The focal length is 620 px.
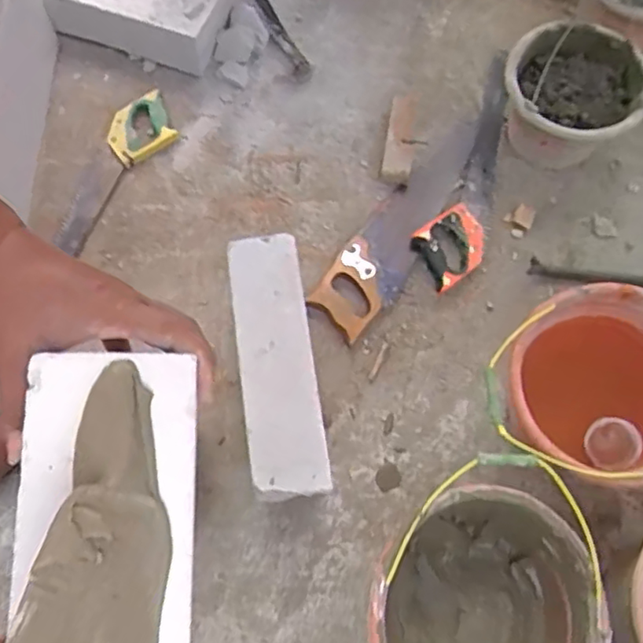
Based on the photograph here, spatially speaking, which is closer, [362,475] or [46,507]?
[46,507]

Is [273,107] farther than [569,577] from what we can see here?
Yes

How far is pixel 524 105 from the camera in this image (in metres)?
1.014

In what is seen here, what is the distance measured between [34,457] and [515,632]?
2.323ft

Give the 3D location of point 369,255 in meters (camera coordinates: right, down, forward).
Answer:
(0.081, -0.113, 1.045)

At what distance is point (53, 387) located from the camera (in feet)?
1.195

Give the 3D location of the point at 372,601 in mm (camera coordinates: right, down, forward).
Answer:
(59, 325, 715)

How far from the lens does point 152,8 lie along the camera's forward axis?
112.2cm

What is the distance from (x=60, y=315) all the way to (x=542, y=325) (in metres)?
0.692

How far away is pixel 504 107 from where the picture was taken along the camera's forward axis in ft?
3.888

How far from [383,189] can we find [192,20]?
18.03 inches

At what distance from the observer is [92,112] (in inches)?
47.11

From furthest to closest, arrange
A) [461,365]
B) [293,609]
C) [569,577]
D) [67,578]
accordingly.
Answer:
[461,365] > [293,609] > [569,577] > [67,578]

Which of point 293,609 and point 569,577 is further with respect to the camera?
point 293,609

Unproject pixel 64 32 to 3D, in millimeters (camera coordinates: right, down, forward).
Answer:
(-505, -567, 1209)

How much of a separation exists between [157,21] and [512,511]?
101.2 cm

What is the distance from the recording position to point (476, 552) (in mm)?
863

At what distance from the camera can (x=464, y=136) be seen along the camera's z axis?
1.140 metres

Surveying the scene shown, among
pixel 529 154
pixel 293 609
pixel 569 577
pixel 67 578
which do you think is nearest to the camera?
pixel 67 578

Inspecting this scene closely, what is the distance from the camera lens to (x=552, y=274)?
108.8 cm

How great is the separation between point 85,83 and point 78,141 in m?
0.151

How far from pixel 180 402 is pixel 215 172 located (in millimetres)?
838

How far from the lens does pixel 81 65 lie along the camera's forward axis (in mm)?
1220
